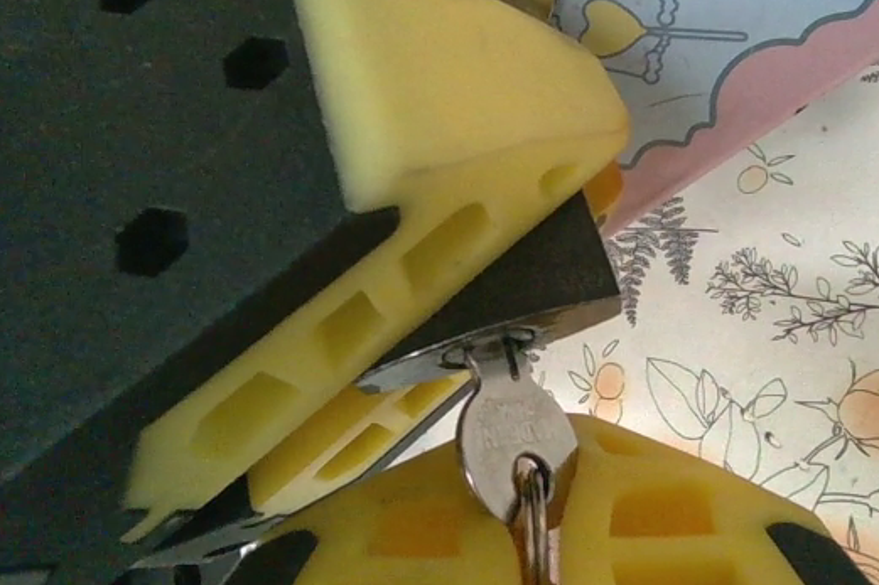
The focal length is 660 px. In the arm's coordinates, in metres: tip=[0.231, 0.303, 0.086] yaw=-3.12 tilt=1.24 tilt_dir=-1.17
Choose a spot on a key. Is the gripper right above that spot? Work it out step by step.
Key: pixel (513, 418)
Where the gripper would land: (539, 457)
Error right in the picture ≈ 0.014 m, after correcting for the viewing angle (in raw pixels, the point is left of the landing spot)
Error up in the picture ≈ -0.002 m
Picture right, in the arm's axes = (cos(yaw), sin(yaw)) = (cos(-3.12), sin(-3.12)) = (-1.000, -0.022)
Picture up, in the arm's axes = (-sin(yaw), cos(yaw)) = (0.022, -1.000)
Move = error right × picture right + error up × picture up = 0.014 × (-1.000, -0.022) + (-0.002) × (0.022, -1.000) = (-0.014, 0.002) m
Target = tip + move = (0.231, 0.303) + (-0.014, 0.002) = (0.217, 0.305) m
Distance to move = √((-0.014)² + 0.002²) = 0.014 m
Lined up (within 0.02 m)? 0.014 < 0.02, so yes
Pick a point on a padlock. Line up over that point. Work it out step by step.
Padlock: pixel (535, 284)
Where the gripper would land: (539, 457)
Error right in the picture ≈ 0.025 m
Error up in the picture ≈ 0.008 m
Picture right, in the arm's axes = (cos(yaw), sin(yaw)) = (cos(-3.12), sin(-3.12)) = (-1.000, -0.022)
Picture up, in the arm's axes = (-sin(yaw), cos(yaw)) = (0.022, -1.000)
Move = error right × picture right + error up × picture up = 0.025 × (-1.000, -0.022) + 0.008 × (0.022, -1.000) = (-0.025, -0.009) m
Target = tip + move = (0.231, 0.303) + (-0.025, -0.009) = (0.206, 0.294) m
Distance to move = √((-0.025)² + (-0.009)²) = 0.027 m
Lined up before the move (within 0.02 m)? 0.027 ≥ 0.02, so no
